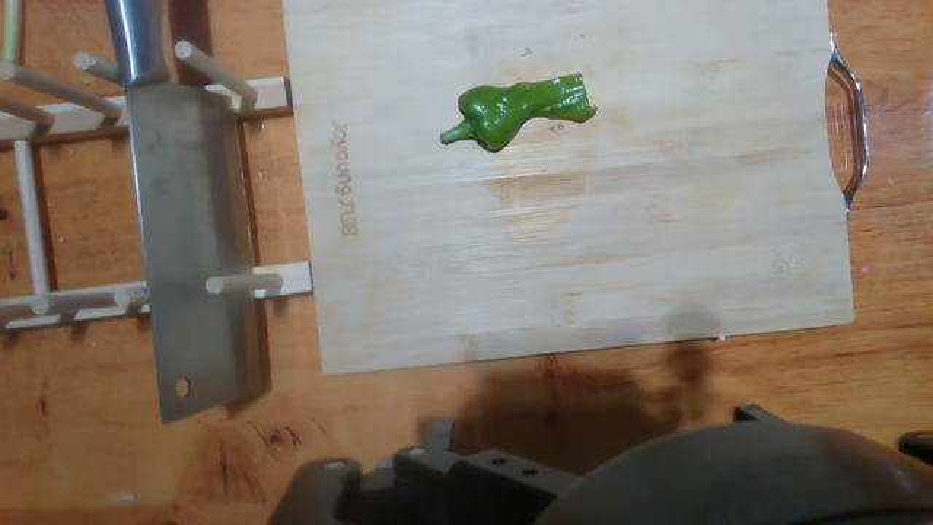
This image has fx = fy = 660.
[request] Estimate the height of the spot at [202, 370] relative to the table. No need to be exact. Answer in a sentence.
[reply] It's 0.07 m up.
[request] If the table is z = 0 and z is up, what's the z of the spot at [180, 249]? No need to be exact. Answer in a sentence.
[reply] It's 0.07 m up.
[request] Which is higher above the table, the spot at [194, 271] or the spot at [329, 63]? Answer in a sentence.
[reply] It's the spot at [194, 271].
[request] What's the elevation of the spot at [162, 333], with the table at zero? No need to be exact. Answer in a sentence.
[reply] Its height is 0.09 m.
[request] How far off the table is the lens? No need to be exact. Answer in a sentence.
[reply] It's 0.42 m up.
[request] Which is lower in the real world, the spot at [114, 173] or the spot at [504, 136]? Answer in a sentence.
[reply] It's the spot at [114, 173].
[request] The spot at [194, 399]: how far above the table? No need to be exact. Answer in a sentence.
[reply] Its height is 0.08 m.
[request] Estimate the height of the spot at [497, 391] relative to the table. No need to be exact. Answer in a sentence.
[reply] It's 0.00 m up.
